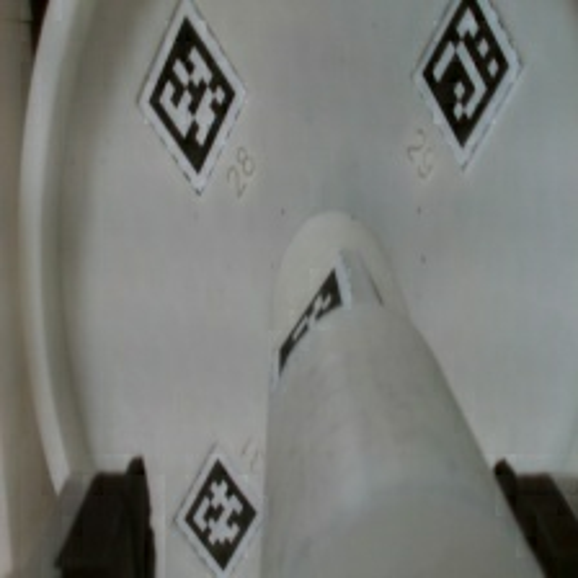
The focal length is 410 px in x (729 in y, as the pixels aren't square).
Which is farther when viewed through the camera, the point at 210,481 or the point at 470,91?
the point at 210,481

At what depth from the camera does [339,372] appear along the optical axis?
0.072 metres

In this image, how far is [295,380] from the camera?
80 mm

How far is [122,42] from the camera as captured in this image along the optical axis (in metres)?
0.128

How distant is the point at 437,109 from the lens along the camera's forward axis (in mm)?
133

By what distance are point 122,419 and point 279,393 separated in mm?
90

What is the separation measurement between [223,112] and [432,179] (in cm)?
7.1

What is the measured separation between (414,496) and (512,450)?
0.125m

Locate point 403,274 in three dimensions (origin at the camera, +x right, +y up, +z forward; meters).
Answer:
(0.039, 0.002, 0.143)

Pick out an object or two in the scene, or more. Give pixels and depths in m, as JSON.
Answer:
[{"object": "disc", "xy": [171, 310], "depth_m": 0.144}, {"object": "leg", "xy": [323, 517], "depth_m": 0.053}]

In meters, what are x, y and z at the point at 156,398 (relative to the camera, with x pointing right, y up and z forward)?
(-0.050, -0.024, 0.149)

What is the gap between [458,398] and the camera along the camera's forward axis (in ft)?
0.495

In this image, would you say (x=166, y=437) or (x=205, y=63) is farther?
(x=166, y=437)

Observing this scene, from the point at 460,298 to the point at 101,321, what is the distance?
12.6 cm

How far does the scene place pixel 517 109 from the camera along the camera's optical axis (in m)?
0.134

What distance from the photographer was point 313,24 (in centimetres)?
12.9

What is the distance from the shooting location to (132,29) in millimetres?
128
